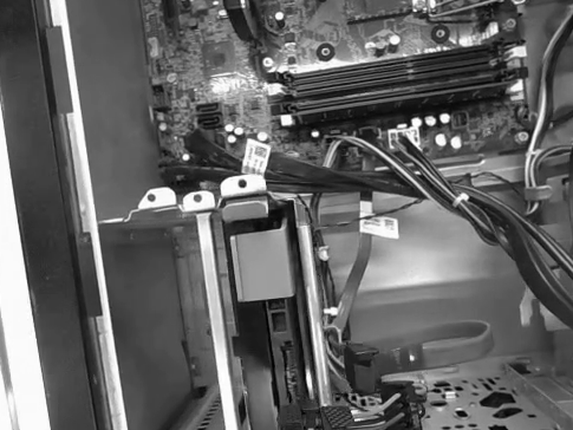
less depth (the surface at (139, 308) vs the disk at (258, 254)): The disk at (258, 254)
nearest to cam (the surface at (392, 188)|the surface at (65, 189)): The surface at (65, 189)
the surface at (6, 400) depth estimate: 35.4 cm
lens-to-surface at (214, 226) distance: 18.8 cm
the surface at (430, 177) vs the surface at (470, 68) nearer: The surface at (430, 177)
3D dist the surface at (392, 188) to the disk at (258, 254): 11.4 cm
